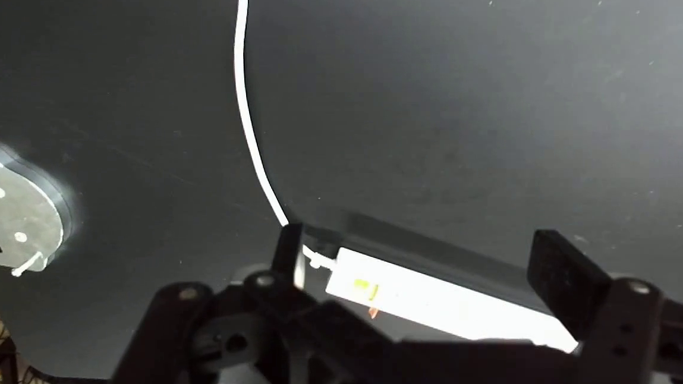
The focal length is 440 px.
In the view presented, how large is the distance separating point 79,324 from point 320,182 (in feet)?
1.599

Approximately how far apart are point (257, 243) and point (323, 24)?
0.964 ft

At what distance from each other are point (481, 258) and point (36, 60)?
1.907 ft

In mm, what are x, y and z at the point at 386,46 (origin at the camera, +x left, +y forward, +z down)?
(-46, 448, -150)

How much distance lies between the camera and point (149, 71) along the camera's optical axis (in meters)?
0.488

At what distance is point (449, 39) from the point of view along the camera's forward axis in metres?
0.439

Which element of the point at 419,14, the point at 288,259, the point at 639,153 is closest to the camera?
the point at 288,259

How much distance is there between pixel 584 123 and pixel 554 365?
0.443 m

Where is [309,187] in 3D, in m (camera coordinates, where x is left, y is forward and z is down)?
(0.039, 0.536, -0.005)

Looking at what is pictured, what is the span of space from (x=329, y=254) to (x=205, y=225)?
0.170m

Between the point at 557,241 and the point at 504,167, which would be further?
the point at 504,167

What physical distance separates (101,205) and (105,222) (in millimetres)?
26

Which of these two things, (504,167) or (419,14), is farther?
(504,167)

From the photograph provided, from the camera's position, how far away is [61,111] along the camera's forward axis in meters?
0.524

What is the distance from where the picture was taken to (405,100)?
472mm

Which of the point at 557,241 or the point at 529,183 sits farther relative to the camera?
the point at 529,183

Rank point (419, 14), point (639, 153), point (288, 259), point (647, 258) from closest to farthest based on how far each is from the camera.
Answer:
1. point (288, 259)
2. point (419, 14)
3. point (639, 153)
4. point (647, 258)

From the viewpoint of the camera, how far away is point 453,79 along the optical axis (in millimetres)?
457

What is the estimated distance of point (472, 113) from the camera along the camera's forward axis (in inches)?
18.53

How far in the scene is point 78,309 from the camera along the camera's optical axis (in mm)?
685

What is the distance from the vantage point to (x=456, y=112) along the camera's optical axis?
18.61 inches

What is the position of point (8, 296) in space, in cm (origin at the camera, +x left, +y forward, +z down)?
(53.1, 69.0, 16.7)

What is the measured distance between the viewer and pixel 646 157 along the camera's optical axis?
0.473 meters
